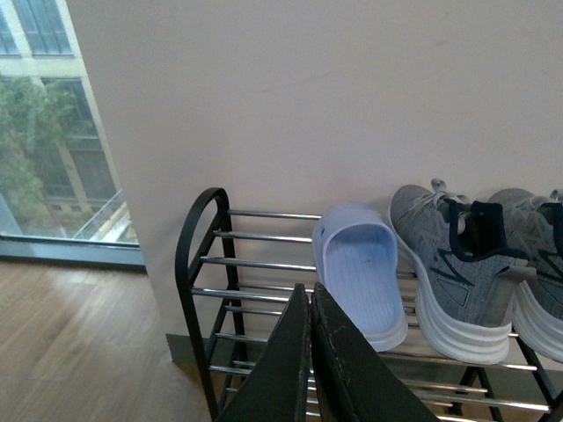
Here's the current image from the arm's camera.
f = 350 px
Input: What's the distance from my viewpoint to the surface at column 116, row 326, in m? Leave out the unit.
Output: 1.093
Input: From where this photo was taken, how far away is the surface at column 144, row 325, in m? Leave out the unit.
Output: 1.093
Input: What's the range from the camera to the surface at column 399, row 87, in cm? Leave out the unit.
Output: 46.5
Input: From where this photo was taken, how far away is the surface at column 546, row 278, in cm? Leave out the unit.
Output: 33.3
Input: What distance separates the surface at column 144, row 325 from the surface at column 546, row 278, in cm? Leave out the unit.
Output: 106.1
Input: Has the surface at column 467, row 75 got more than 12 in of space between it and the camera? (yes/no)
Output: yes
